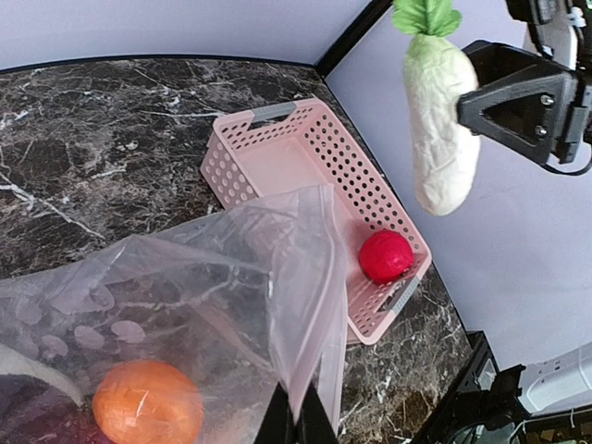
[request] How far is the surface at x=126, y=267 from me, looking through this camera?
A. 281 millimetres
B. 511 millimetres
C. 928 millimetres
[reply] A.
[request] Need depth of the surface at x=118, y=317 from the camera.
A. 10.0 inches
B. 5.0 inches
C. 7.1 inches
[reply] A.
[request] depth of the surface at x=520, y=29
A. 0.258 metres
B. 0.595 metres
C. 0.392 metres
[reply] C.
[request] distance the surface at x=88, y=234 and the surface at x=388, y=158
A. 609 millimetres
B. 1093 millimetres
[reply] A.
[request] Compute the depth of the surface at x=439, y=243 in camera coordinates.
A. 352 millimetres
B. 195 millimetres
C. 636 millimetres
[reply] C.
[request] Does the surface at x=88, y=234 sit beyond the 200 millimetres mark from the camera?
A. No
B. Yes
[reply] B.
